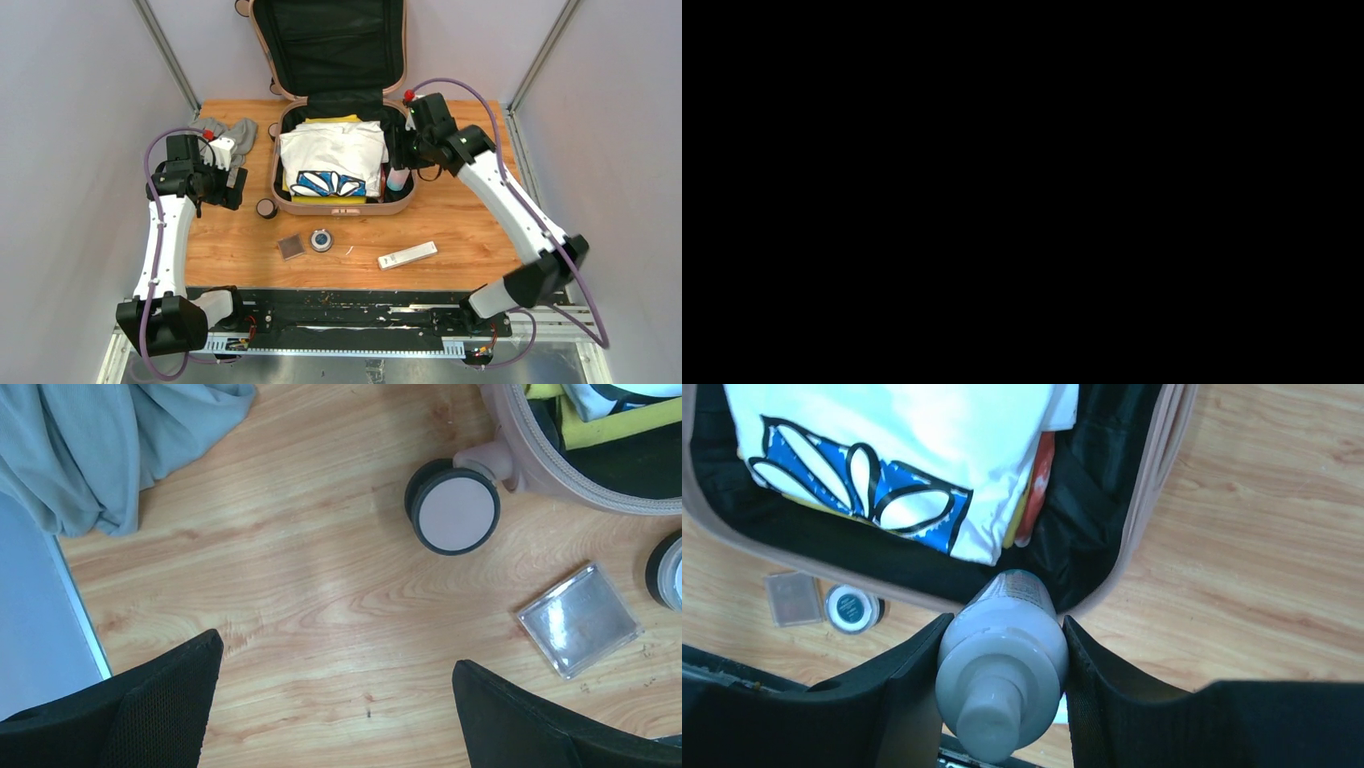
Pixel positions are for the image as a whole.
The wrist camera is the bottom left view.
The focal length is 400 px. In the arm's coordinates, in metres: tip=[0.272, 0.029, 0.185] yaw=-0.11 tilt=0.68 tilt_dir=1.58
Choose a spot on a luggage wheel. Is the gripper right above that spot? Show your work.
Luggage wheel: at (452, 508)
Going straight down, the gripper lands at: (360, 591)
Gap right in the image ~ 0.058 m
Gap up in the image ~ 0.061 m
Image right, in the arm's axes = (cos(yaw), sin(yaw)) = (cos(-0.11), sin(-0.11)) = (0.994, -0.110)
Image up, in the arm's axes = (-sin(yaw), cos(yaw)) = (0.110, 0.994)
Move = gap right * image right + gap up * image up = 0.058 * (0.994, -0.110) + 0.061 * (0.110, 0.994) = (0.064, 0.054) m
Target = tip + move = (0.272, 0.029) + (0.064, 0.054) = (0.336, 0.083) m
Distance to move = sqrt(0.064**2 + 0.054**2) = 0.084 m
Lined up (within 0.02 m)? 0.084 >= 0.02, so no
